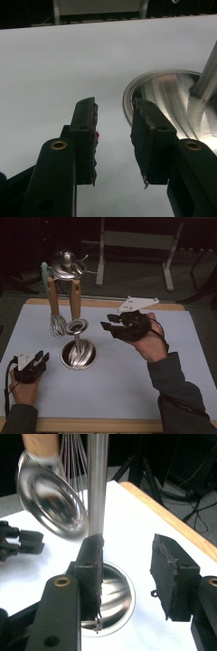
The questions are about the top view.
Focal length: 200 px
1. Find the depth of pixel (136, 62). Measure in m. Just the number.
0.276
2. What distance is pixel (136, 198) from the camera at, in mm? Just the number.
135
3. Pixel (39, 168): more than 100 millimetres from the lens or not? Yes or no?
No
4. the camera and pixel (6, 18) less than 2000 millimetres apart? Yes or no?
Yes
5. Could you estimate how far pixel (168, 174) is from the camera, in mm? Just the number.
81
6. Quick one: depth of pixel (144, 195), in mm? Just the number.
137
